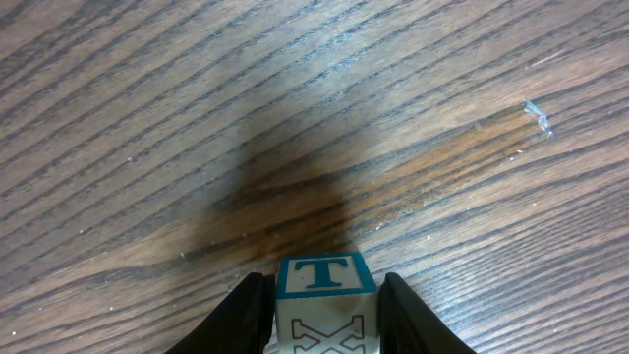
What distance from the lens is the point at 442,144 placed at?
0.114m

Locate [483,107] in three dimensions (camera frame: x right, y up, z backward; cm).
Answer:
(5.9, 2.5, -11.2)

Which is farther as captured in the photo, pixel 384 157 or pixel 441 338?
pixel 384 157

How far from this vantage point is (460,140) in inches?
4.47

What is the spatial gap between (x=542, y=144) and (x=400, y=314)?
0.288 feet

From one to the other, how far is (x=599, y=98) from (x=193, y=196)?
0.490 feet

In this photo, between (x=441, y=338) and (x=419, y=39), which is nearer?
(x=441, y=338)

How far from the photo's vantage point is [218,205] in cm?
11.4

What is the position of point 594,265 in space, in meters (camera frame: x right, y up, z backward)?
(0.107, -0.034, -0.122)

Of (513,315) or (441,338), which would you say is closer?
(441,338)

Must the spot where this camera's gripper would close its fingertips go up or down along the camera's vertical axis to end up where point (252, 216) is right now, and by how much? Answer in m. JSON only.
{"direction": "up", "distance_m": 0.020}

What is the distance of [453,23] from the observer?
0.355 ft

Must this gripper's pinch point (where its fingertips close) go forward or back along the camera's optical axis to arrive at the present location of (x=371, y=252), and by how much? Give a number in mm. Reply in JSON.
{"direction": "forward", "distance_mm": 23}

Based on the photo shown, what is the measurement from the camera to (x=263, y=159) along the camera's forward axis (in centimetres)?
11.3

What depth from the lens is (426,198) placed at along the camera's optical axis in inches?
4.57

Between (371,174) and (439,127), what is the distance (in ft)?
0.096

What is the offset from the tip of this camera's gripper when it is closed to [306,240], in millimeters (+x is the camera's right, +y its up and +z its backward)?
(-3, 11, -22)

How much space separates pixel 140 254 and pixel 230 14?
0.091 meters

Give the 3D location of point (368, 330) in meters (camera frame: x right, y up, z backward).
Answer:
(0.014, -0.042, -0.088)

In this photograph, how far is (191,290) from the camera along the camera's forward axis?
0.119 m

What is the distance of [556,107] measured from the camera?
113mm

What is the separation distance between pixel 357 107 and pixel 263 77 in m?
0.034

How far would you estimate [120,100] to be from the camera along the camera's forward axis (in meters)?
0.109

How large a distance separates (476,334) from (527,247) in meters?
0.040

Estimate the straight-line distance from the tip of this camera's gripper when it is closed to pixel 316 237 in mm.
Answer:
25
